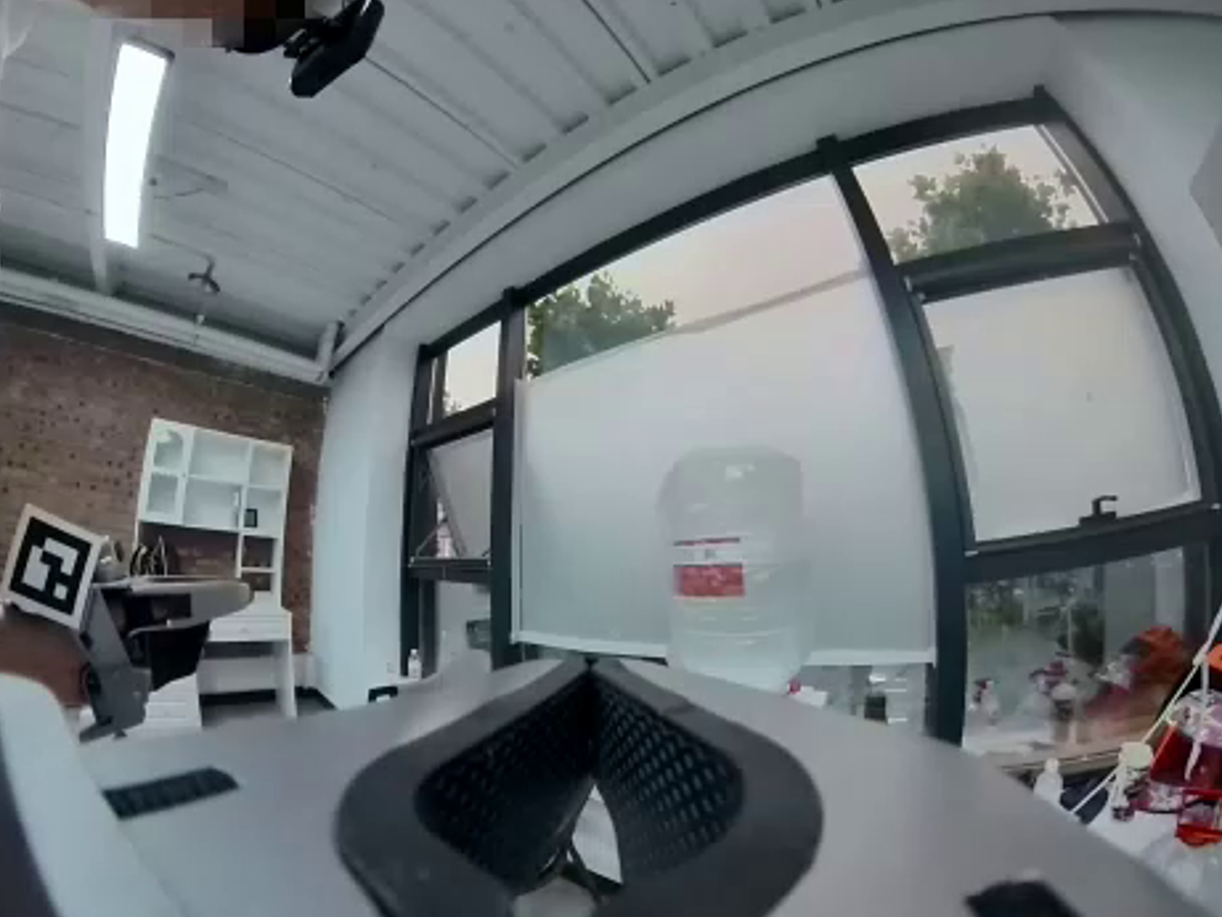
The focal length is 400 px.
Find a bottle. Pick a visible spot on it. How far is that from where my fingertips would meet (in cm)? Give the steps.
Where the fingertips would meet: at (576, 658), depth ≈ 10.7 cm
Bottle: at (732, 507), depth ≈ 64.4 cm
Ahead = object depth - fingertip depth = 64.4 - 10.7 = 53.7 cm
Right of the fingertips ≈ 22.6 cm
Down from the fingertips ≈ 0.8 cm
Straight-line distance = √(ahead² + right² + down²) = √(53.7² + 22.6² + 0.8²) = 58.3 cm
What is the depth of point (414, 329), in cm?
244.2
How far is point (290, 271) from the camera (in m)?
2.05
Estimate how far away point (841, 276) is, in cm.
113.2
